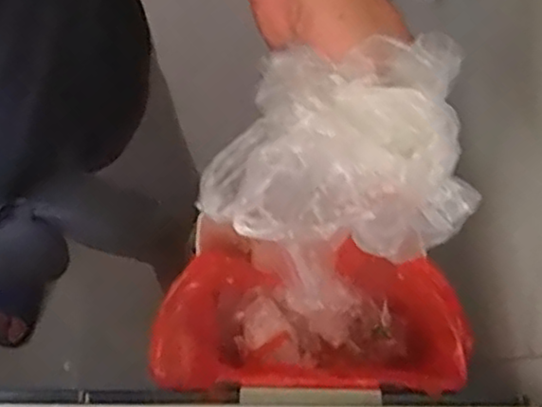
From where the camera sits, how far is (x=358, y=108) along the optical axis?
37.4 centimetres

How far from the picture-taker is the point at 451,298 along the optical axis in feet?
1.905

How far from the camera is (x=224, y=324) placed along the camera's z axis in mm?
693

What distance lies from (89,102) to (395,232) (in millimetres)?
198

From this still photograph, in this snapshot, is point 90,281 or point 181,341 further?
point 90,281

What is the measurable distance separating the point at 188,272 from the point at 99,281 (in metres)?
0.669

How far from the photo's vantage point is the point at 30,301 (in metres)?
1.253

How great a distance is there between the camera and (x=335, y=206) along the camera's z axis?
40.9 centimetres

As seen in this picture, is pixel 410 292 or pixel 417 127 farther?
pixel 410 292

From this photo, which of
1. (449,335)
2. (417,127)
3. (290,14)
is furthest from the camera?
(449,335)

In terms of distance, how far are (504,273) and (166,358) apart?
0.995 ft

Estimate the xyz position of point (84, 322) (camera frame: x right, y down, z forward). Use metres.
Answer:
(-0.336, 0.214, 1.240)

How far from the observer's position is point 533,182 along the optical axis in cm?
58.1

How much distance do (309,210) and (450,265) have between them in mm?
293

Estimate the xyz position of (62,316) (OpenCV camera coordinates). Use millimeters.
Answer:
(-379, 204, 1245)

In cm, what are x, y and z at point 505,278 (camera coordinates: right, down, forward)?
(20.8, 6.6, 60.2)

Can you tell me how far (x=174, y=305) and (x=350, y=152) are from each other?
0.249 m

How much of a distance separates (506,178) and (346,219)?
0.261 meters

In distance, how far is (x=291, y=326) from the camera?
2.248ft

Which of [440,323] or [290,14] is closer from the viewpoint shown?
[290,14]

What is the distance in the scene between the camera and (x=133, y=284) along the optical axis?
1.211m

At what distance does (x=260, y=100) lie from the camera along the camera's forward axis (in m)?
0.442

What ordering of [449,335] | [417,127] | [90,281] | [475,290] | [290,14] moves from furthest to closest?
[90,281] → [475,290] → [449,335] → [290,14] → [417,127]
